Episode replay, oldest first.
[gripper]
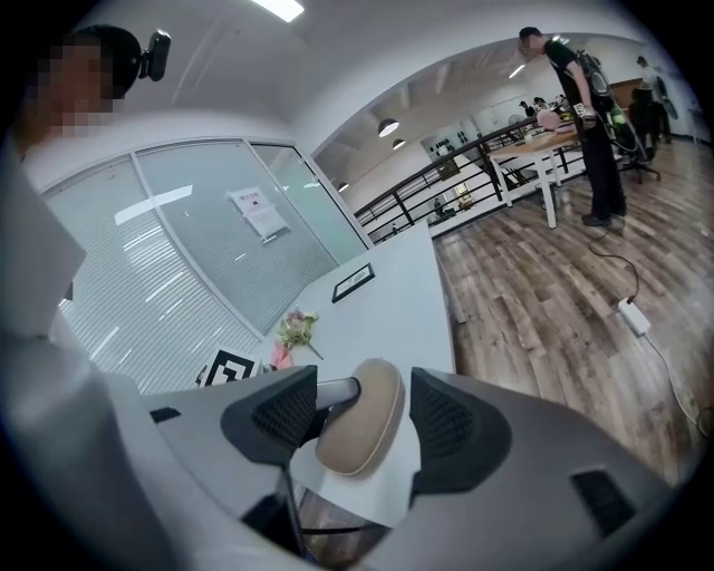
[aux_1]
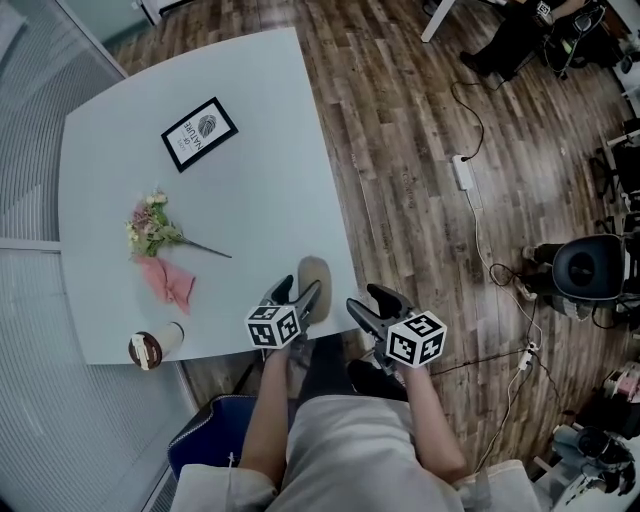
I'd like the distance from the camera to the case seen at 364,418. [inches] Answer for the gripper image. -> 6.9 inches.
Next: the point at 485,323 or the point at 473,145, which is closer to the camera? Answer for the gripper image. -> The point at 485,323.
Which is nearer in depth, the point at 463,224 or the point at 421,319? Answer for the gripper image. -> The point at 421,319.
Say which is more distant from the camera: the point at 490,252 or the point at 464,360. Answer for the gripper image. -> The point at 490,252.
